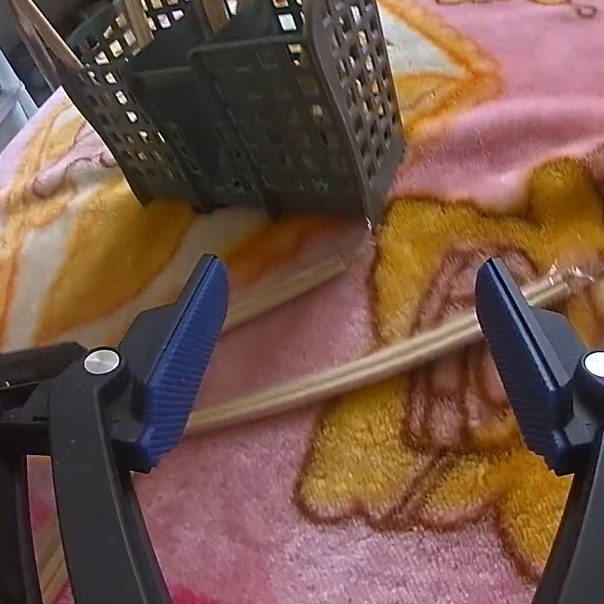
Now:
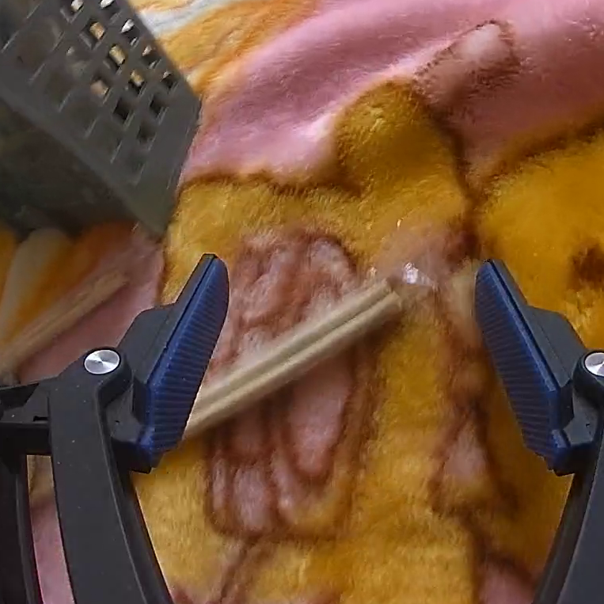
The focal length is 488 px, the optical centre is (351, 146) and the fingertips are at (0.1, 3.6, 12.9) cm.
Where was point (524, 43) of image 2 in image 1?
out of view
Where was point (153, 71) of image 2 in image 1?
[390, 109]
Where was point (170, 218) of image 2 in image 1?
[382, 221]
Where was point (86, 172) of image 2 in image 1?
[325, 169]
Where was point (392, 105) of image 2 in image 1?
[568, 172]
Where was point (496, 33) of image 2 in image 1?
out of view
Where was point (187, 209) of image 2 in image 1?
[398, 216]
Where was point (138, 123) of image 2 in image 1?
[376, 144]
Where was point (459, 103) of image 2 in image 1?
out of view
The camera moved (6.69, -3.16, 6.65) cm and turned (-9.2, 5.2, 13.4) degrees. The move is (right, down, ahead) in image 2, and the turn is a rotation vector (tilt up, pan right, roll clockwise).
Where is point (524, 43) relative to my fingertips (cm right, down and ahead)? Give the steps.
In image 1: out of view, so can't triangulate
Depth ≈ 14.5 cm
Right of the camera ≈ 5.5 cm
Down from the camera ≈ -3.3 cm
From the fingertips = (right, down, depth) − fingertips = (5.5, -3.3, 14.5) − (0.1, 3.6, 12.9) = (5.4, -6.9, 1.6) cm
Would the fingertips close on that exact spot? no
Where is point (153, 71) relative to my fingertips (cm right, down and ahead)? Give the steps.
In image 1: (390, 109)
Lens distortion: too large to triangulate
Depth ≈ 18.2 cm
Right of the camera ≈ -7.9 cm
Down from the camera ≈ -3.0 cm
From the fingertips = (right, down, depth) − fingertips = (-7.9, -3.0, 18.2) − (0.1, 3.6, 12.9) = (-8.0, -6.6, 5.3) cm
Would the fingertips close on that exact spot? no
